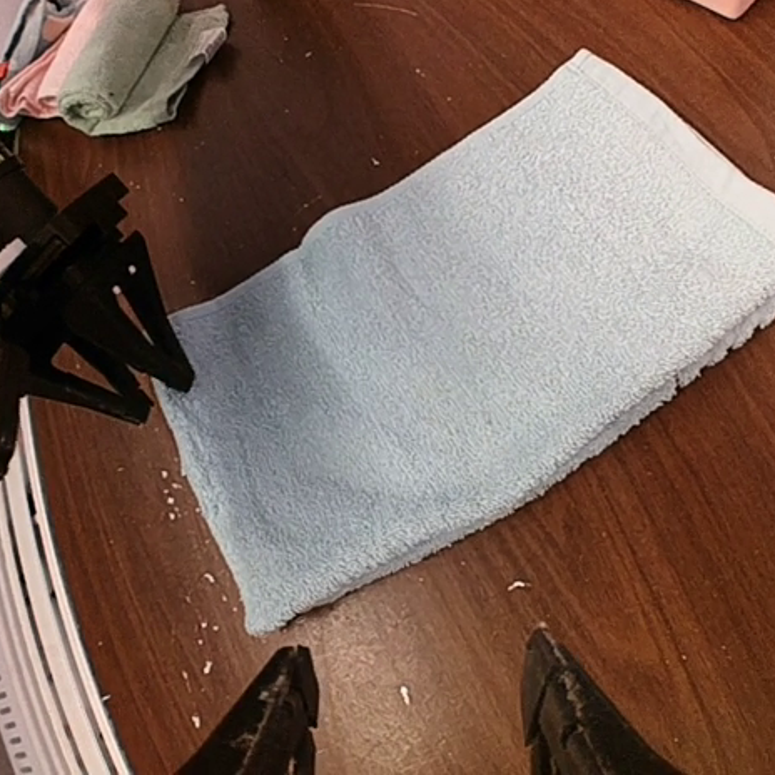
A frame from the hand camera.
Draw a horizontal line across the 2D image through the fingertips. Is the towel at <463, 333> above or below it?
Above.
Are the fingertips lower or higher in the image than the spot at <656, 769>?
Higher.
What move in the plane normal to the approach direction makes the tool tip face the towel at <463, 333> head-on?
Right by 2.0 centimeters, then up by 0.6 centimeters.
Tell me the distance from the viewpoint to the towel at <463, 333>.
23.8 centimeters.
